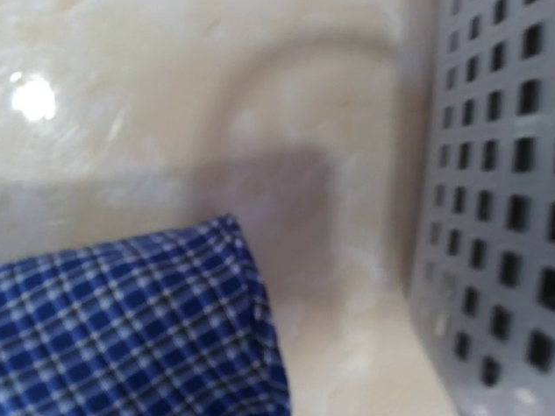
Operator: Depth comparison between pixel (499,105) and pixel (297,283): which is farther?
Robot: Pixel (297,283), it's more distant.
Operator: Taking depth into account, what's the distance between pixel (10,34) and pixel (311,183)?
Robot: I'd say 9.3 cm.
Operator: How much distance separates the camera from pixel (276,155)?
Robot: Pixel (276,155) sits about 12.6 cm away.
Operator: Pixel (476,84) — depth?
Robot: The camera is 9.9 cm from pixel (476,84).
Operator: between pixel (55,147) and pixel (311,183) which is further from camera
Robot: Pixel (311,183), by depth.
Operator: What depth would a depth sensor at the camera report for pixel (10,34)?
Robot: 10.2 cm, roughly.
